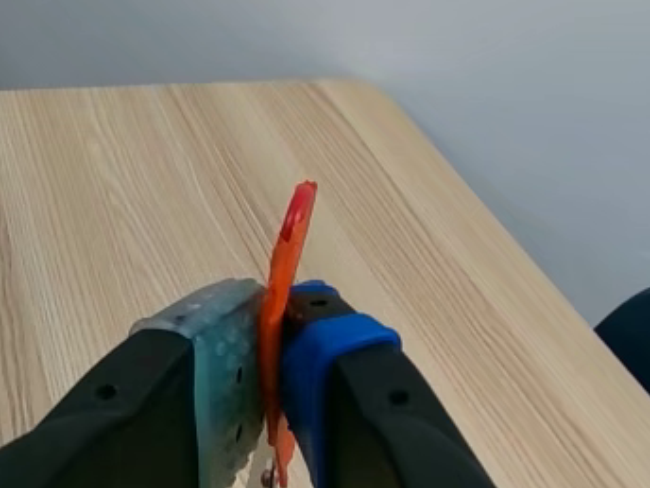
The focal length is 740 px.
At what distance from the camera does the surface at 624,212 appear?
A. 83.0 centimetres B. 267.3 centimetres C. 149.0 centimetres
A. 83.0 centimetres
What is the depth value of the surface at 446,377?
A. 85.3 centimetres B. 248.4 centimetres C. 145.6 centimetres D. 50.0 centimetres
D. 50.0 centimetres
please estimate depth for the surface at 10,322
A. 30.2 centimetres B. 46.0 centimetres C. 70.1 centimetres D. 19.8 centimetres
B. 46.0 centimetres
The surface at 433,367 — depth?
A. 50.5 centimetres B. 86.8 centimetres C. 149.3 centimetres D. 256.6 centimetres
A. 50.5 centimetres
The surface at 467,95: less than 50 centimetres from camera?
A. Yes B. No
B. No
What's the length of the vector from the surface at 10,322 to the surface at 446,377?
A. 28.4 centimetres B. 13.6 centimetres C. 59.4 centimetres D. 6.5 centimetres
A. 28.4 centimetres
